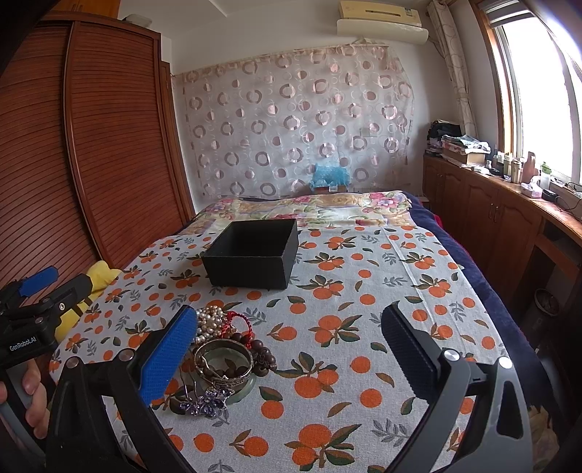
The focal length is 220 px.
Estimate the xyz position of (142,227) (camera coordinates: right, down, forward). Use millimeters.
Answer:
(-784, -98, 1006)

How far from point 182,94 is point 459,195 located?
273.7 cm

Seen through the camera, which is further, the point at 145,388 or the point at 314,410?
the point at 314,410

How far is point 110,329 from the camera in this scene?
259 mm

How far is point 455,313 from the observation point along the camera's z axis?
0.737 feet

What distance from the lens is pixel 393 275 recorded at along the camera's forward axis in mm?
315

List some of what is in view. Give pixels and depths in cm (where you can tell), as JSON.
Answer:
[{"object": "metal bangle", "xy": [224, 358]}, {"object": "red cord bracelet", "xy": [238, 322]}, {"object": "open black box", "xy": [253, 257], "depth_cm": 30.1}, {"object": "purple butterfly clip", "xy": [207, 398], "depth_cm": 16.4}, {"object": "orange-print cloth", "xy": [364, 277], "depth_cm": 32.3}]

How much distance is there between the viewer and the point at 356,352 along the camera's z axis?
0.215 meters

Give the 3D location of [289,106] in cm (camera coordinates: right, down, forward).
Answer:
(-0.5, -128.6, 179.3)

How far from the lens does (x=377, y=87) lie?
1573 millimetres

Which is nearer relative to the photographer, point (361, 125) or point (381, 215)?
point (381, 215)

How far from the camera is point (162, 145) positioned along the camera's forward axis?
44.48 inches

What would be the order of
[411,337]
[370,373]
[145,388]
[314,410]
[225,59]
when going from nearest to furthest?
1. [145,388]
2. [411,337]
3. [314,410]
4. [370,373]
5. [225,59]

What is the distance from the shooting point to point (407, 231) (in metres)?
0.425

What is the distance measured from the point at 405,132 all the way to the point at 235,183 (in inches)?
70.35

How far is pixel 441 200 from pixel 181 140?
2636 mm

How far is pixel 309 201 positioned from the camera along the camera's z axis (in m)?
1.434

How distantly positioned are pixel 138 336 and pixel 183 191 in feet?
4.317
